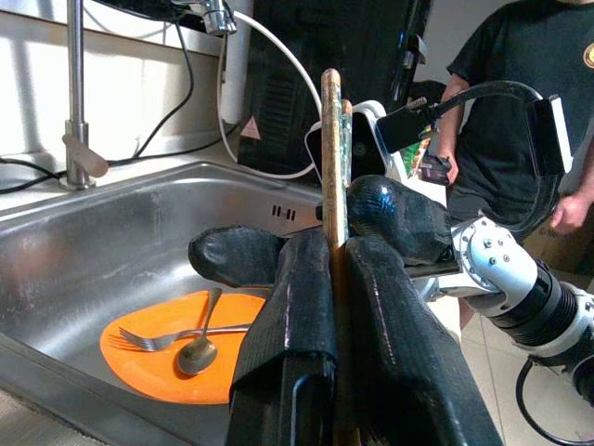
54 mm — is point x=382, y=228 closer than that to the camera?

Nope.

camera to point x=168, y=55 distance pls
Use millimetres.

652 mm.

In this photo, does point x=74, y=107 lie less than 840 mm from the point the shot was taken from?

Yep.

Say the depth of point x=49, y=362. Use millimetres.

240 mm.

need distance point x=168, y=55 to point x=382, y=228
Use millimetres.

657 mm.

